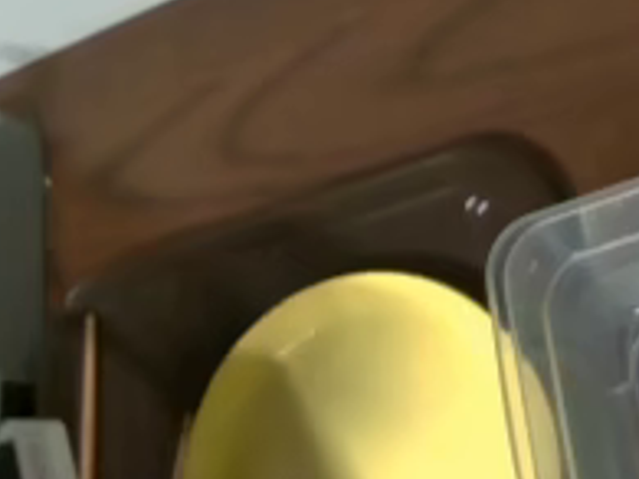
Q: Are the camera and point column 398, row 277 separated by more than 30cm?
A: yes
